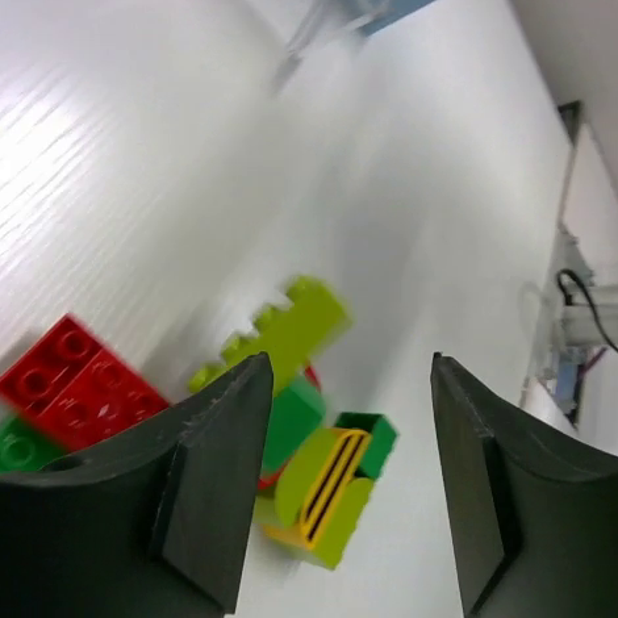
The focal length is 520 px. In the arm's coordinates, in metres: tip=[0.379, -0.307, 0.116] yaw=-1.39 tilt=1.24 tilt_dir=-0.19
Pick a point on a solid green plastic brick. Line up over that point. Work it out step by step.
Solid green plastic brick: pixel (16, 446)
Where the gripper would land: (172, 383)
Gap right in the image ≈ -0.059 m
Gap up in the image ≈ -0.023 m
Image right, in the arm's axes = (cos(yaw), sin(yaw)) = (cos(-1.39), sin(-1.39)) = (0.180, -0.984)
Image up, in the arm's axes = (-sin(yaw), cos(yaw)) = (0.984, 0.180)
Move = gap right × image right + gap up × image up = -0.059 × (0.180, -0.984) + (-0.023) × (0.984, 0.180) = (-0.033, 0.054) m
New position = tip + move = (0.379, -0.307) + (-0.033, 0.054) = (0.346, -0.253) m
Length of the move = √((-0.033)² + 0.054²) = 0.063 m
Lined up before the move (within 0.02 m)? 0.063 ≥ 0.02, so no
